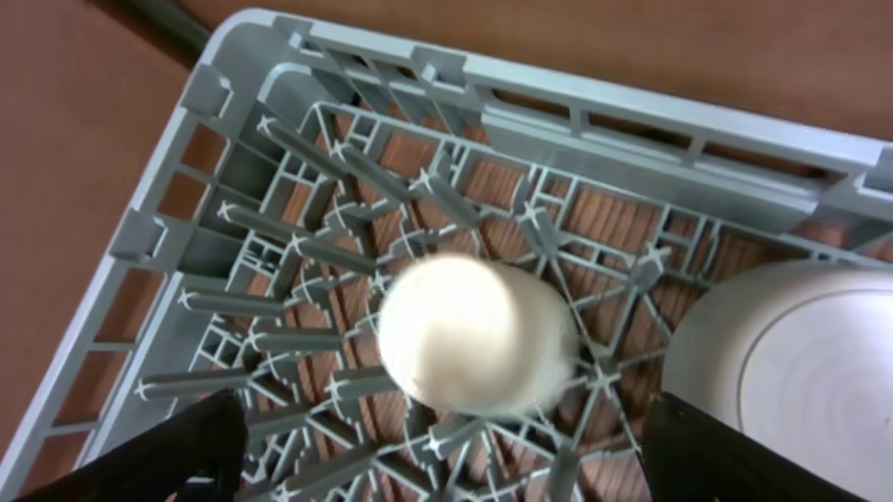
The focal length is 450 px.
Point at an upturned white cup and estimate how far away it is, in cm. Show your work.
Location: (475, 339)
Edges: (466, 415), (490, 260)
Apparent span = √((490 − 466)² + (415 − 260)²) = 157 px
Actual span ≈ 5.9 cm
Depth = focal length × actual span ÷ apparent span = 450 × 5.9 ÷ 157 = 16.9 cm
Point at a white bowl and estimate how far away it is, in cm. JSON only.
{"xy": [796, 364], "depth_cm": 14.8}
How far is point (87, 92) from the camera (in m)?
0.27
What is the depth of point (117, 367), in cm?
28.7
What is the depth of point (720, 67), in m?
0.16
